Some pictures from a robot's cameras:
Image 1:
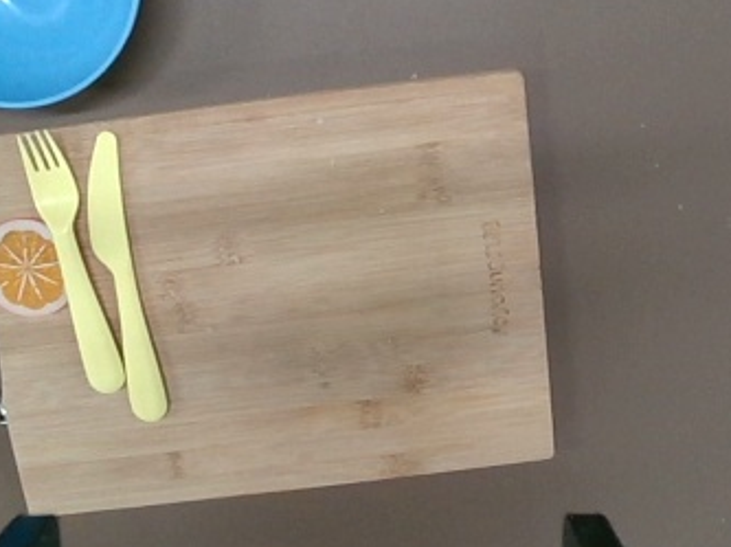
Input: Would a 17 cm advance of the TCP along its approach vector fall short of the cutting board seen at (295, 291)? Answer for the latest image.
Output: yes
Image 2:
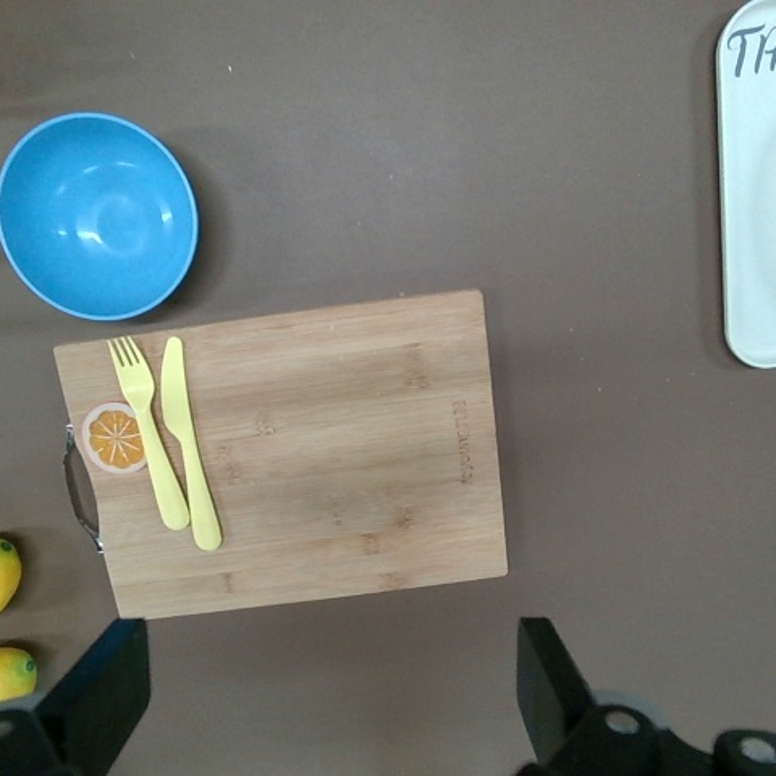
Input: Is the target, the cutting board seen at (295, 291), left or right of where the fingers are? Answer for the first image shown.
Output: left
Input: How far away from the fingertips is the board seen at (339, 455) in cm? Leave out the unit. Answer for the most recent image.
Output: 33.1
